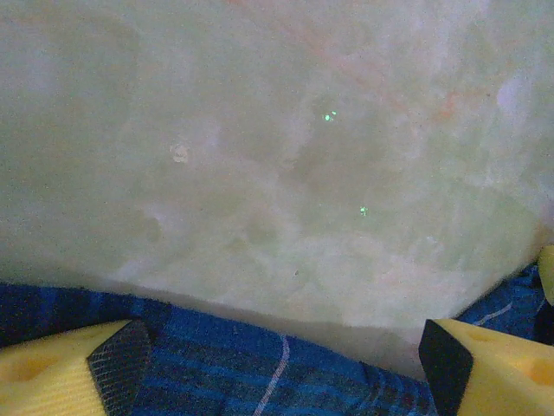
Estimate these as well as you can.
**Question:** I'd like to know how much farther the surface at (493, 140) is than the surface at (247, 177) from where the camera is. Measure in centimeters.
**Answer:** Roughly 5.8 centimeters farther from the camera.

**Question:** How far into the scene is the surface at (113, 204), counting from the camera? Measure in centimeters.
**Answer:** 7.9 centimeters.

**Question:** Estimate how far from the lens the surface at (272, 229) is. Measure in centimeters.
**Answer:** Roughly 10.5 centimeters.

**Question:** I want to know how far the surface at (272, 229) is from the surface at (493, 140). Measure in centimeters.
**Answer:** About 11.7 centimeters apart.

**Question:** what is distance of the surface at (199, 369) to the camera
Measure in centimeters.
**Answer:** The depth is 10.0 centimeters.

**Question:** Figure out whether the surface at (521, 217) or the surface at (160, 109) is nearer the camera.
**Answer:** It looks like the surface at (160, 109) is nearer.

